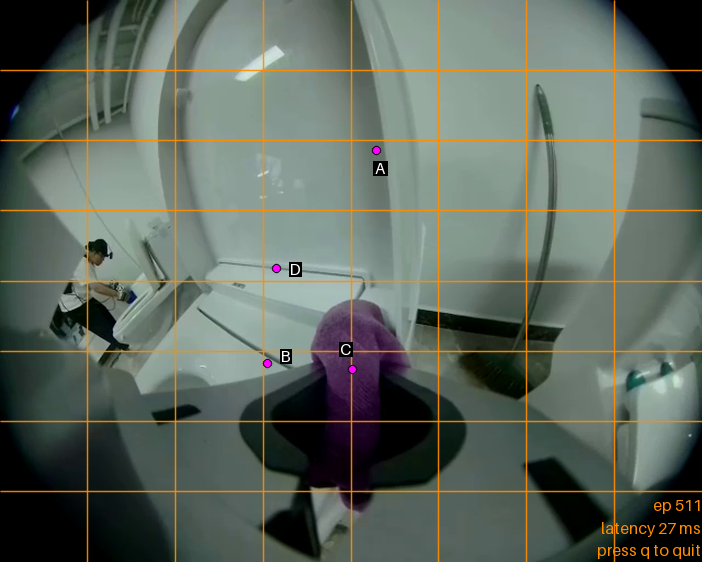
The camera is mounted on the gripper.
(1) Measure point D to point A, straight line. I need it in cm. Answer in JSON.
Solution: {"value_cm": 17.4}
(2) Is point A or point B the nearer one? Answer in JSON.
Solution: {"value": "point A"}
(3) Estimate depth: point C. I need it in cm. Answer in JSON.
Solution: {"value_cm": 6.7}
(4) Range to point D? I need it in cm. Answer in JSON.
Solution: {"value_cm": 20.4}
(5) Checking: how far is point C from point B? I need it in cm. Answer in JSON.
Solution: {"value_cm": 12.8}
